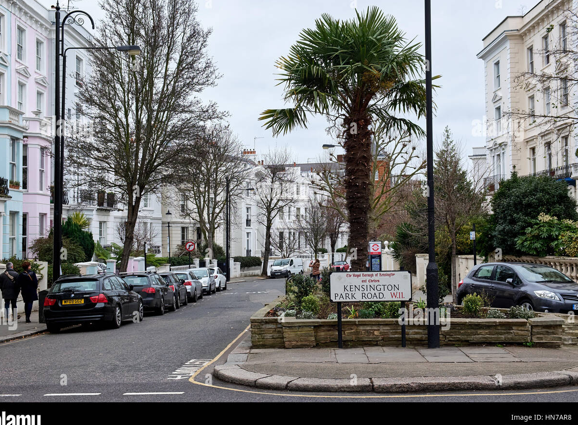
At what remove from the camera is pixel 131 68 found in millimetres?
28151

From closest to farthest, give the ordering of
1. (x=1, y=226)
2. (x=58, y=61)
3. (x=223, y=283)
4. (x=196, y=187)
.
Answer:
(x=58, y=61) < (x=1, y=226) < (x=223, y=283) < (x=196, y=187)

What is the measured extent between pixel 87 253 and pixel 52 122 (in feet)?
25.8

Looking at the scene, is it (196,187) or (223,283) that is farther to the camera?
(196,187)

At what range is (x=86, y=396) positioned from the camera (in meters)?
7.53

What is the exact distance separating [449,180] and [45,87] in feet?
84.1

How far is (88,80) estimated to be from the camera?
96.1 feet

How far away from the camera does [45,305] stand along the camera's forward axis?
15931 millimetres

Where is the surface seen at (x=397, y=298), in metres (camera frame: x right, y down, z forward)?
(1.91, 1.51, 10.62)

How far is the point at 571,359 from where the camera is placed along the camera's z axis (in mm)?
9156

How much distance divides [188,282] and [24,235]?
10453 mm

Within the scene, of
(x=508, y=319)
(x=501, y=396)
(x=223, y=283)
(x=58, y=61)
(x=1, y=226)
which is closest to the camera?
(x=501, y=396)

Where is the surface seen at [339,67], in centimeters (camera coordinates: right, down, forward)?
(113, -324, 1352)

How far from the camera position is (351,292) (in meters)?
10.6

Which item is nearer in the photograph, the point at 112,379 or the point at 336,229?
the point at 112,379

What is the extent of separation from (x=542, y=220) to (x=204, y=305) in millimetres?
13962

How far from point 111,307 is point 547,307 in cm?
1103

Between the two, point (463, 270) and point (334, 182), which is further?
point (334, 182)

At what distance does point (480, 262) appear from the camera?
87.6ft

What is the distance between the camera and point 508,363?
8799 millimetres

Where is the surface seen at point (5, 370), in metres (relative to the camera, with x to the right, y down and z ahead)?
(-4.72, 2.62, 9.94)

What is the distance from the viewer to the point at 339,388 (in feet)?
25.2

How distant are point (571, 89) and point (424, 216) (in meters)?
10.7
